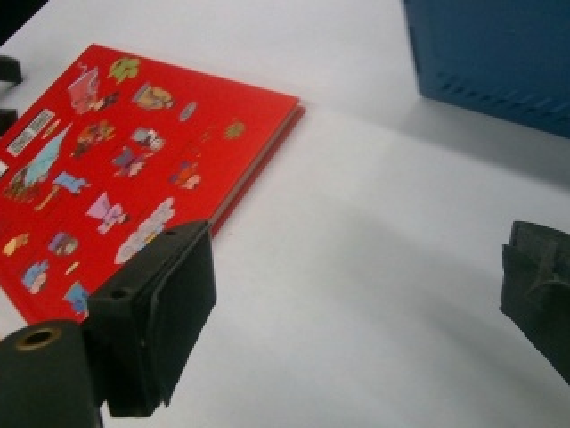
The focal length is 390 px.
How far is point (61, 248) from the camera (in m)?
0.220
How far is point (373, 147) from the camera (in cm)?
18.9
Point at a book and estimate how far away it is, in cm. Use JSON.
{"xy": [132, 156], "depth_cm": 23.8}
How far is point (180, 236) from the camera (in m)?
0.087
